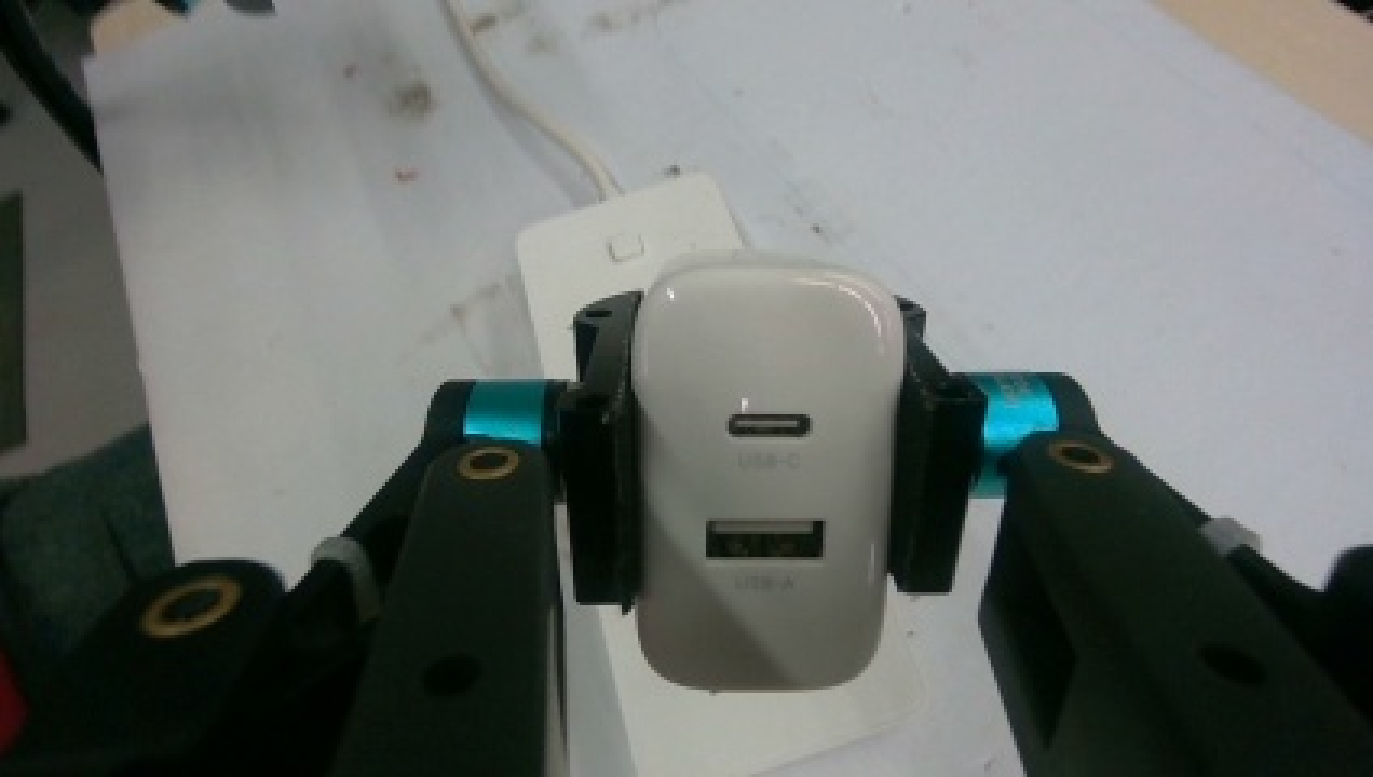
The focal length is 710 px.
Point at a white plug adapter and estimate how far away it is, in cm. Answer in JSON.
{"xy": [769, 331], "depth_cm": 8.9}
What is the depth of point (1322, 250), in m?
0.27
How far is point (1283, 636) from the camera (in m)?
0.05
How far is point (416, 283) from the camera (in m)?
0.32
